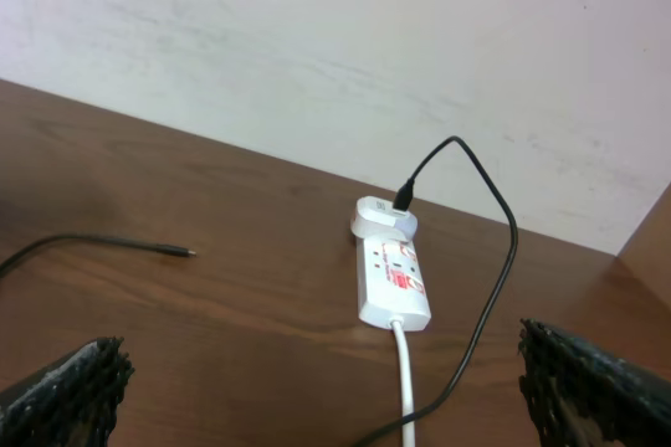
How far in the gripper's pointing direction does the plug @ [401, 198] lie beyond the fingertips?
Approximately 34.8 centimetres
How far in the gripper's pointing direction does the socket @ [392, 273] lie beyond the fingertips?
Approximately 25.5 centimetres
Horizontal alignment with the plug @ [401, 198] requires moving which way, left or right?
Right
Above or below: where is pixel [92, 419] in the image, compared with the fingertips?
Below
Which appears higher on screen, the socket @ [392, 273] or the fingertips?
The socket @ [392, 273]
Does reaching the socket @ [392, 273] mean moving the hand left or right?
Right
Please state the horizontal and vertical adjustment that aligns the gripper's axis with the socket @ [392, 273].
Right 7.4 centimetres, down 13.2 centimetres
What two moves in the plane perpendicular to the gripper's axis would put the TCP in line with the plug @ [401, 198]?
Right 9.8 centimetres, down 9.1 centimetres
